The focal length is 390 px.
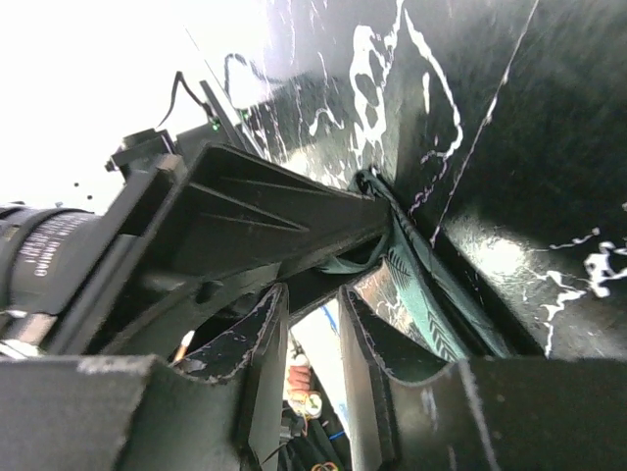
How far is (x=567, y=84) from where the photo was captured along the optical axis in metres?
0.072

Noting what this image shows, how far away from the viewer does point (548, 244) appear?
93 mm

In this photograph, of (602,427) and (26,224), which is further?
(26,224)

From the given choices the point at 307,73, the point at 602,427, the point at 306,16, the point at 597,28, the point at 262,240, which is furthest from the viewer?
the point at 307,73

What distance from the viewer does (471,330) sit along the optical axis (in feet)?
0.441

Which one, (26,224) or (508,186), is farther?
(26,224)

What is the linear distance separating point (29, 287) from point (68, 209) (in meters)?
0.039

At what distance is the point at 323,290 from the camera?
0.577 ft

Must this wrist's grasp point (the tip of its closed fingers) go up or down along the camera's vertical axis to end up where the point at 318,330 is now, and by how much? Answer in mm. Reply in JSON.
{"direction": "down", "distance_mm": 100}

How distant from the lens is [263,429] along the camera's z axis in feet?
0.271

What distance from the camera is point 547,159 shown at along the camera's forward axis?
83mm

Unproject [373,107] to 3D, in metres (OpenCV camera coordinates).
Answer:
(0.021, -0.049, 0.143)

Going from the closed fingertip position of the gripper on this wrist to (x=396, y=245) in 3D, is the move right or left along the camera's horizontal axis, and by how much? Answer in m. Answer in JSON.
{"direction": "right", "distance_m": 0.035}

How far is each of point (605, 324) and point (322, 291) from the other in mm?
109

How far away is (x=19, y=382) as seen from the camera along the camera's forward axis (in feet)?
0.108

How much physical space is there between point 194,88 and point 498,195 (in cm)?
56.5

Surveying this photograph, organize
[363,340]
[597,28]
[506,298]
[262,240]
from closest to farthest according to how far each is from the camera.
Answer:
[597,28] < [363,340] < [506,298] < [262,240]

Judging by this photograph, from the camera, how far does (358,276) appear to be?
180 millimetres

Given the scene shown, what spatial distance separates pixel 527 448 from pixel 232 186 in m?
0.143

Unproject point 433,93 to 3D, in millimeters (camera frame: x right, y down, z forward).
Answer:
(33, -42, 109)

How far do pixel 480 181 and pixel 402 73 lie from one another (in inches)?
1.64

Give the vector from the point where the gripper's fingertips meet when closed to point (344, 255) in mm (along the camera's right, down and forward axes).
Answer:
(14, -12, 29)

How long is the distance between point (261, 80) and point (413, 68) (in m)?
0.185

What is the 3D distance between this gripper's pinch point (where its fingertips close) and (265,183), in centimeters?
4.8

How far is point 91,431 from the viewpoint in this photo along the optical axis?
30 millimetres

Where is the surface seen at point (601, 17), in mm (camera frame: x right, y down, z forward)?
(47, -37, 63)
